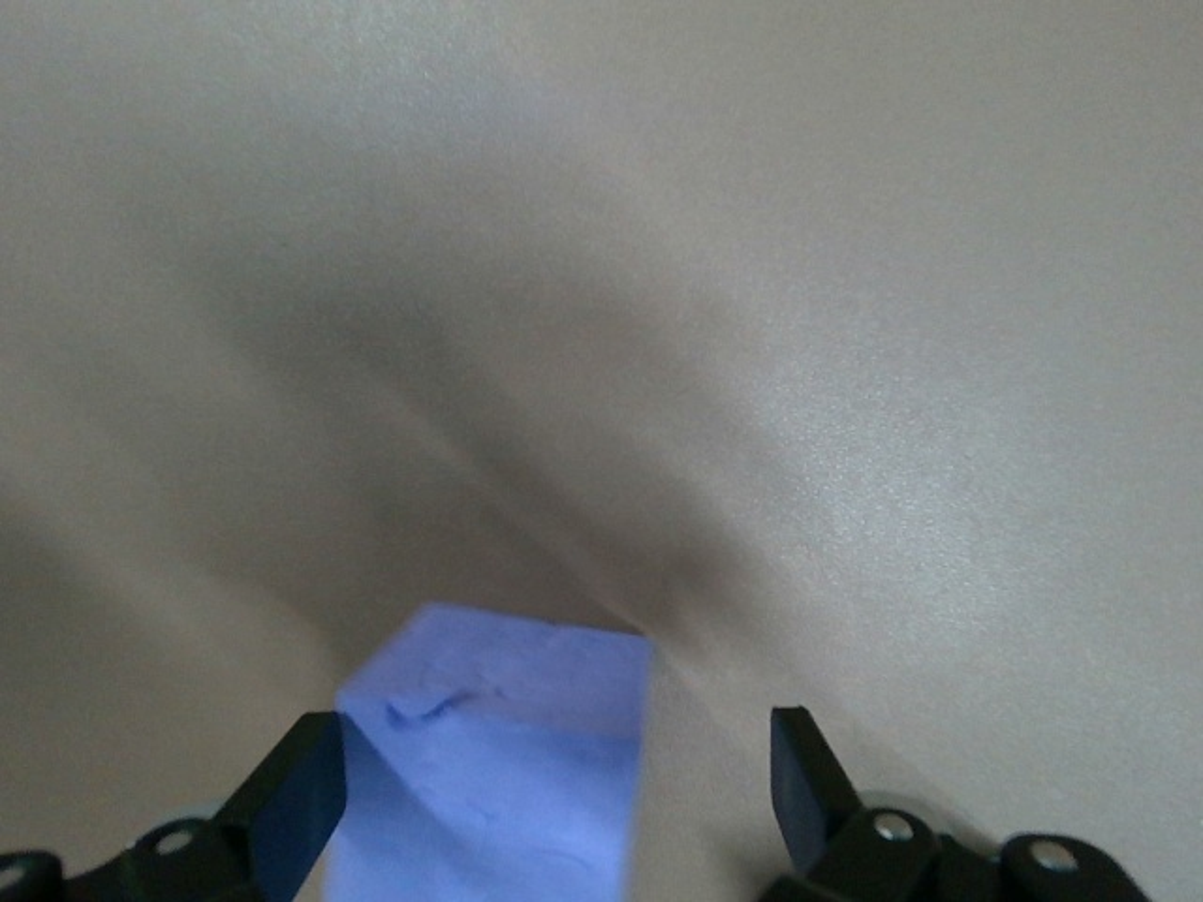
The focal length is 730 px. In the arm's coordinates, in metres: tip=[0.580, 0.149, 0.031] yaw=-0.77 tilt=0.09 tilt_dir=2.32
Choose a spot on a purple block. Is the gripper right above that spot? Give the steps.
Purple block: at (499, 752)
Going straight down, the gripper lands at: (558, 718)
Offset right in the image ≈ -0.006 m
Offset up in the image ≈ 0.008 m (measured in the arm's xy plane; from this camera angle, the point appears below the landing spot)
Image right, in the arm's axes = (cos(yaw), sin(yaw)) = (cos(-0.77), sin(-0.77)) = (0.718, -0.696)
Image up, in the arm's axes = (-sin(yaw), cos(yaw)) = (0.696, 0.718)
Move = offset right × image right + offset up × image up = -0.006 × (0.718, -0.696) + 0.008 × (0.696, 0.718) = (0.001, 0.010) m
New position = tip + move = (0.580, 0.149) + (0.001, 0.010) = (0.581, 0.159) m
Distance to move = √(0.001² + 0.010²) = 0.010 m
Lined up (within 0.02 m)? 0.010 < 0.02, so yes
